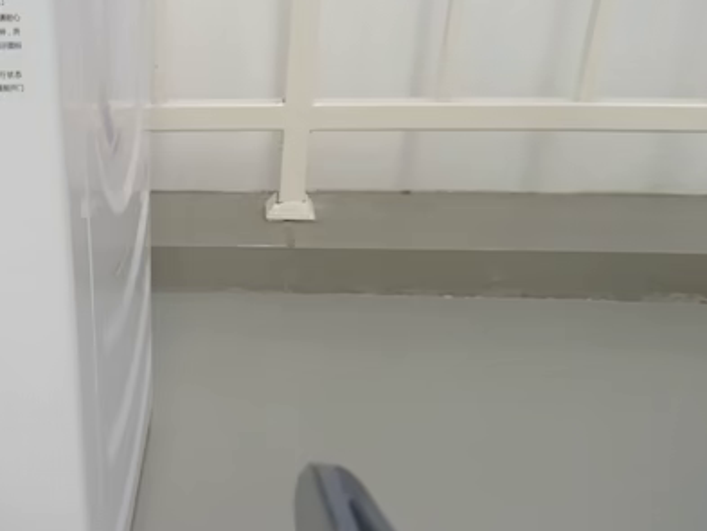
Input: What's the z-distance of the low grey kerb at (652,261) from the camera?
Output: 1.321 metres
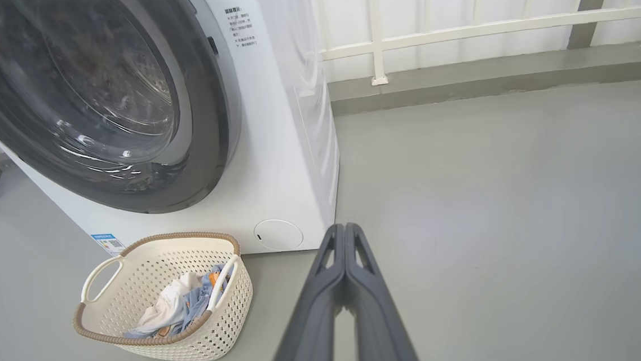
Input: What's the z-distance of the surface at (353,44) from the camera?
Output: 1.120 metres
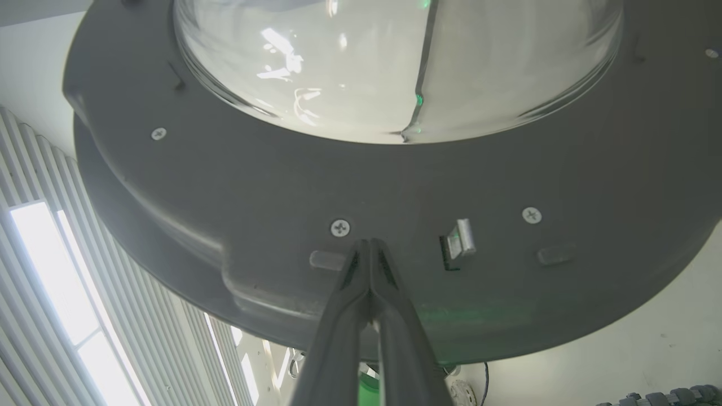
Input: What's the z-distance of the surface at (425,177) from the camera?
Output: 0.121 metres
